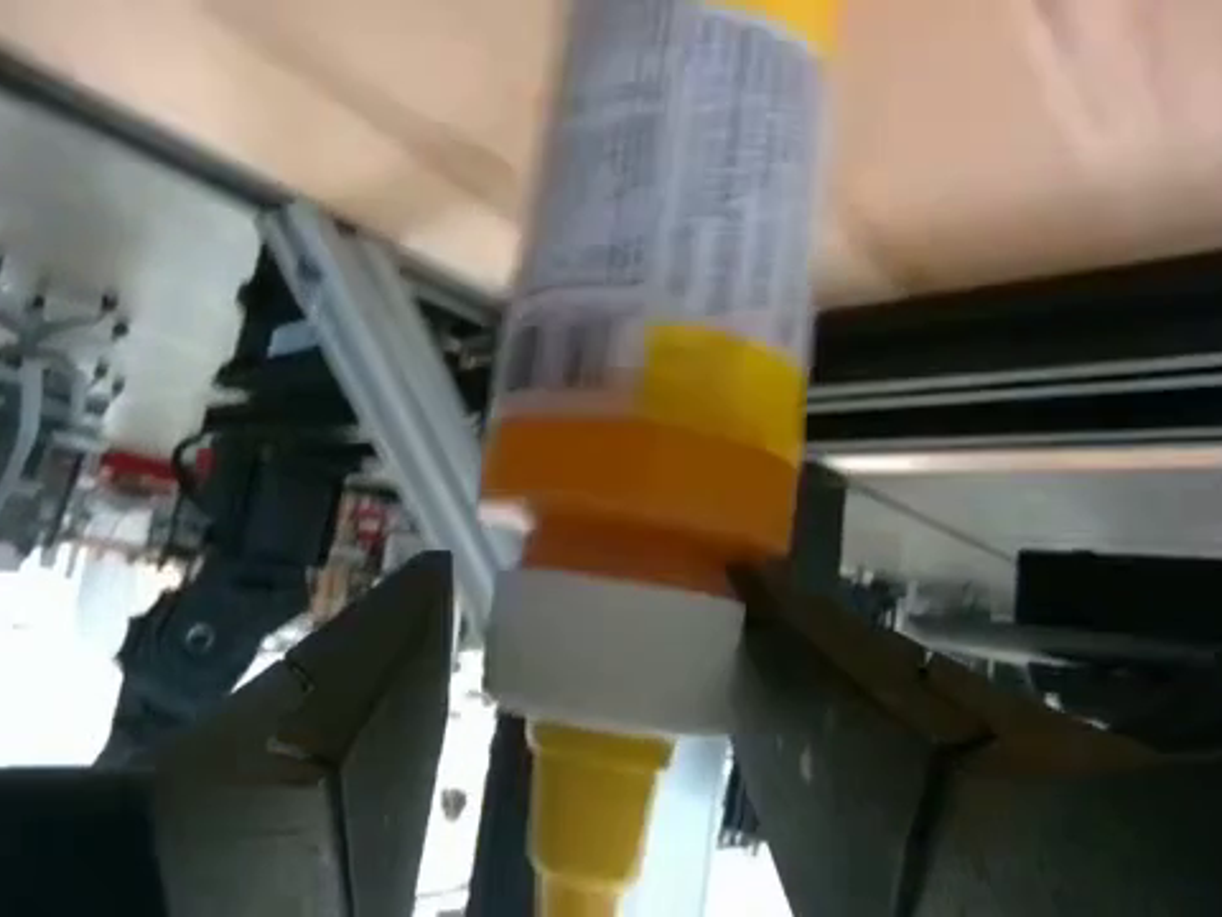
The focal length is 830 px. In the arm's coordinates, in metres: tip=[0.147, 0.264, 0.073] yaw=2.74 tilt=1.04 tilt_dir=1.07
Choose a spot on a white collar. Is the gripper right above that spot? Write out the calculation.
White collar: pixel (523, 648)
Going straight down, the gripper lands at: (675, 47)
Offset right in the picture: about -0.008 m
Offset up in the picture: about 0.019 m (measured parallel to the ground, though from here the point appears below the landing spot)
Picture right, in the arm's axes = (cos(yaw), sin(yaw)) = (cos(2.74), sin(2.74)) = (-0.920, 0.391)
Picture up, in the arm's axes = (-sin(yaw), cos(yaw)) = (-0.391, -0.920)
Move = offset right * picture right + offset up * picture up = -0.008 * (-0.920, 0.391) + 0.019 * (-0.391, -0.920) = (0.000, -0.021) m
Goal = tip + move = (0.147, 0.264) + (0.000, -0.021) = (0.147, 0.243) m
Length of the move = sqrt(0.000^2 + (-0.021)^2) = 0.021 m
Lined up (within 0.02 m)? 0.021 >= 0.02, so no
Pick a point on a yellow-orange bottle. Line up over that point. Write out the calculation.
Yellow-orange bottle: pixel (663, 233)
Going straight down, the gripper lands at: (675, 47)
Offset right in the picture: about -0.001 m
Offset up in the picture: about 0.025 m (measured parallel to the ground, though from here the point appears below the landing spot)
Picture right, in the arm's axes = (cos(yaw), sin(yaw)) = (cos(2.74), sin(2.74)) = (-0.920, 0.391)
Picture up, in the arm's axes = (-sin(yaw), cos(yaw)) = (-0.391, -0.920)
Move = offset right * picture right + offset up * picture up = -0.001 * (-0.920, 0.391) + 0.025 * (-0.391, -0.920) = (-0.009, -0.023) m
Goal = tip + move = (0.147, 0.264) + (-0.009, -0.023) = (0.138, 0.241) m
Length of the move = sqrt((-0.009)^2 + (-0.023)^2) = 0.025 m
Lined up before the move (within 0.02 m)? 0.025 >= 0.02, so no
